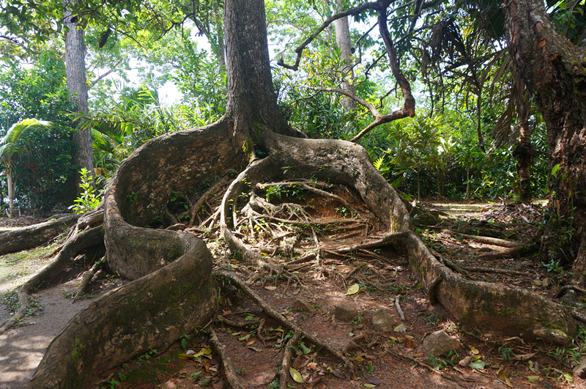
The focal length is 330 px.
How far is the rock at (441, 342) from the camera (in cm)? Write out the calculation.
Edge pixels: (422, 342), (460, 342)
Real size: about 31.8 cm
Size in pixels = 460 - 422 = 38 px
Depth = focal length * real size / size in pixels = 330 * 31.8 / 38 = 276.2 cm
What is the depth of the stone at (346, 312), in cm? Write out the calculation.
Edge pixels: (334, 313), (358, 313)
Real size: about 23.2 cm
Size in pixels = 358 - 334 = 24 px
Depth = focal length * real size / size in pixels = 330 * 23.2 / 24 = 319.0 cm
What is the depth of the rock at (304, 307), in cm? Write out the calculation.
Edge pixels: (293, 304), (316, 310)
Real size: about 24.8 cm
Size in pixels = sqrt((316 - 293)^2 + (310 - 304)^2) = 24 px
Depth = focal length * real size / size in pixels = 330 * 24.8 / 24 = 341.0 cm
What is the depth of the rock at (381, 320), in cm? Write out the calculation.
Edge pixels: (382, 308), (382, 332)
Real size: about 23.3 cm
Size in pixels = 332 - 308 = 24 px
Depth = focal length * real size / size in pixels = 330 * 23.3 / 24 = 320.4 cm
